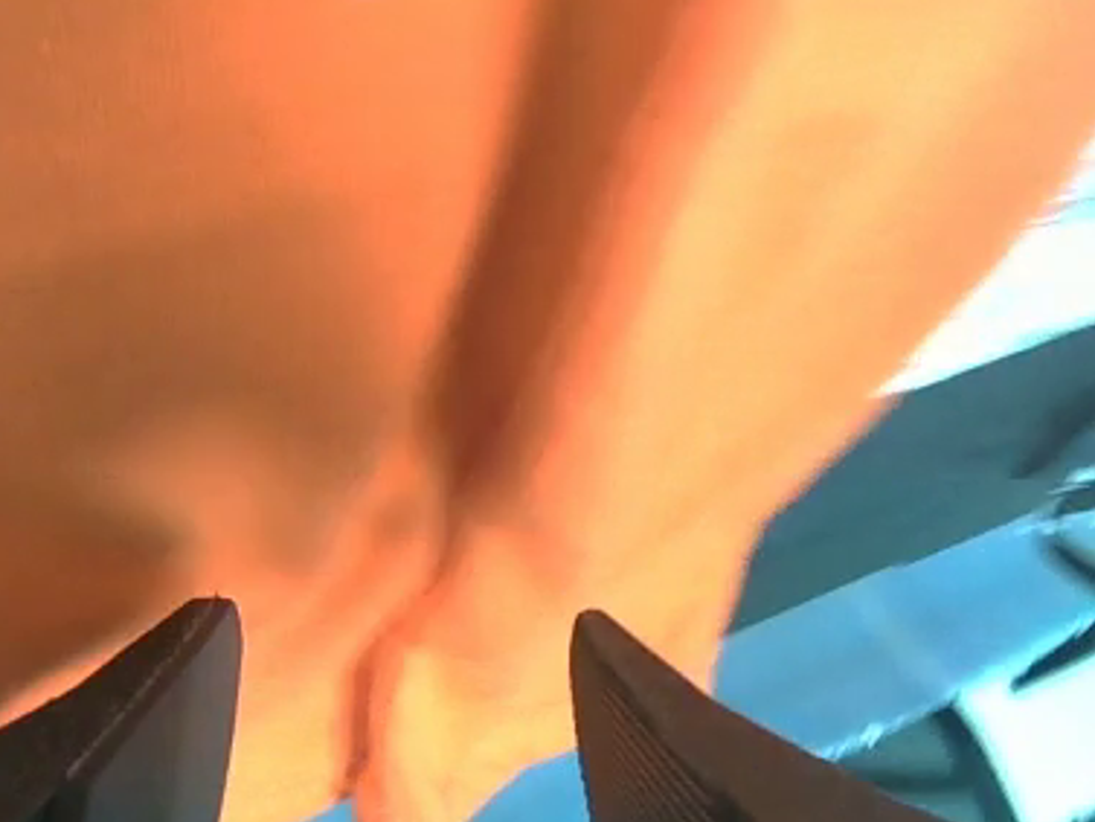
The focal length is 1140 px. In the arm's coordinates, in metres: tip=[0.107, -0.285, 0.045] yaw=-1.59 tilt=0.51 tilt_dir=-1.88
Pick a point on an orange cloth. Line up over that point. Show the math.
Orange cloth: at (364, 210)
Spot straight below the gripper: (300, 464)
Offset right in the picture ≈ 0.012 m
Offset up in the picture ≈ 0.043 m
Picture right, in the arm's axes = (cos(yaw), sin(yaw)) = (cos(-1.59), sin(-1.59)) = (-0.019, -1.000)
Picture up, in the arm's axes = (-sin(yaw), cos(yaw)) = (1.000, -0.019)
Move = offset right × picture right + offset up × picture up = 0.012 × (-0.019, -1.000) + 0.043 × (1.000, -0.019) = (0.043, -0.013) m
Target = tip + move = (0.107, -0.285) + (0.043, -0.013) = (0.150, -0.298) m
Length of the move = √(0.043² + (-0.013)²) = 0.045 m
Lined up to begin with (within 0.02 m)? 0.045 ≥ 0.02, so no
